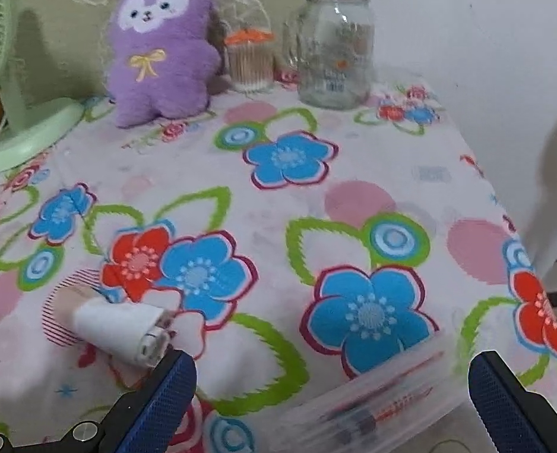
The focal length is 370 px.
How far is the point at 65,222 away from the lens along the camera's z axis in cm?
29.3

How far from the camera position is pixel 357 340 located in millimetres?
191

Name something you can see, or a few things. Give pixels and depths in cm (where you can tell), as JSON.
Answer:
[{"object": "clear plastic case", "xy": [364, 421]}, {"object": "rolled beige-and-white soft roll", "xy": [121, 323], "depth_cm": 18.8}, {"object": "purple plush toy", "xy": [160, 44], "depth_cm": 36.3}]

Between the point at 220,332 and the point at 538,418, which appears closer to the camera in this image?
the point at 538,418

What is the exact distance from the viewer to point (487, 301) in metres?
0.198

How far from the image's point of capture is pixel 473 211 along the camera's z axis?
0.258 metres

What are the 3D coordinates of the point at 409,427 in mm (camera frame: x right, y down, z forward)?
(62, 98, 151)

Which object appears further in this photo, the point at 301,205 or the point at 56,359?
the point at 301,205

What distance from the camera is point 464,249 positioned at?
0.758 ft

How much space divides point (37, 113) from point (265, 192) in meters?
0.432

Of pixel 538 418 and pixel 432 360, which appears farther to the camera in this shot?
pixel 432 360

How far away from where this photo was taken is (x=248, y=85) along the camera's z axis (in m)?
0.440

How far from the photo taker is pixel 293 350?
0.190m

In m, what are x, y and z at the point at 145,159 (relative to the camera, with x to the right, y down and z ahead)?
(-0.135, -0.068, 0.349)

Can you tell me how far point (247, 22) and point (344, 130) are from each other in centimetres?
24.0

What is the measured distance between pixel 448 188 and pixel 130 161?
0.992 feet

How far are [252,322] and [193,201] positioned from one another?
125 mm

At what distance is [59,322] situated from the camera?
208mm
